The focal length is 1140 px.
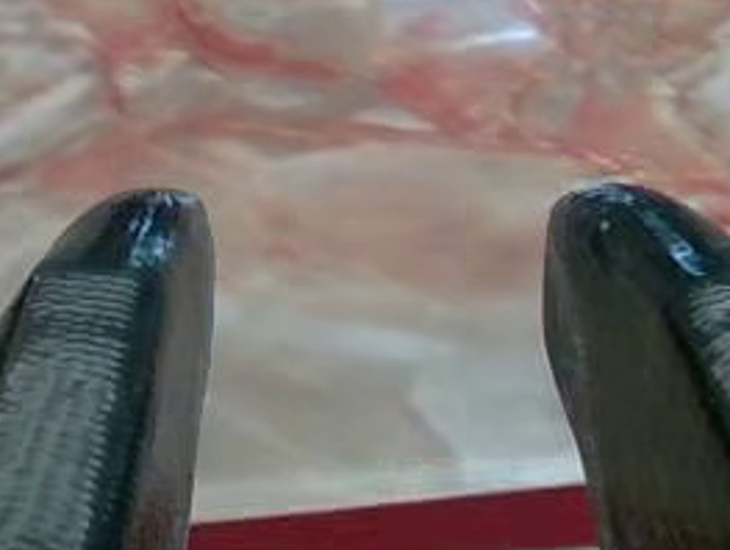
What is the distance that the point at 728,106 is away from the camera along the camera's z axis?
36.8cm

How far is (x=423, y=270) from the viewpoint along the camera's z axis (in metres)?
0.314

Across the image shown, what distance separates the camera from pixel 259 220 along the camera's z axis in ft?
1.135

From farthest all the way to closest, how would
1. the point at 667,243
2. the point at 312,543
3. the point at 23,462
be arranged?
the point at 312,543
the point at 667,243
the point at 23,462

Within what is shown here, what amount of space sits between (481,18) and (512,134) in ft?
0.332

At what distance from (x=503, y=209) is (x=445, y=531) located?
0.113 m

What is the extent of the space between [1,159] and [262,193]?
111 mm

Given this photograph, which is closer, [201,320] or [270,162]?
[201,320]

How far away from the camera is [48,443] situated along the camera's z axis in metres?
0.061

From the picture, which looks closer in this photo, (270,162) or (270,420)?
(270,420)

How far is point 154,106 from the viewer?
0.426 m

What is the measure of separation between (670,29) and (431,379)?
0.692 ft

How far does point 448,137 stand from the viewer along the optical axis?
37.4 cm

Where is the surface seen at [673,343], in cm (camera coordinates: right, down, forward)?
(1.9, 0.4, 7.3)

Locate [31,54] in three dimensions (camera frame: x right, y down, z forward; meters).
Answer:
(-0.150, -0.100, 0.489)

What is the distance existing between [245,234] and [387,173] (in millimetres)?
52

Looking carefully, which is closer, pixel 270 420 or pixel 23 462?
pixel 23 462

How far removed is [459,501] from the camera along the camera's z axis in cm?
24.9

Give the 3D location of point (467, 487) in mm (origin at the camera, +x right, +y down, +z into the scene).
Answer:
(22, 45, 249)

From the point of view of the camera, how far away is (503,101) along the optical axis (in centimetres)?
39.0

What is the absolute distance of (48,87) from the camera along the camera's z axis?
0.456 metres

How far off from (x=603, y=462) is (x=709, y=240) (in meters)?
0.020

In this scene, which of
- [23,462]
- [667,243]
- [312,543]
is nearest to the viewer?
[23,462]
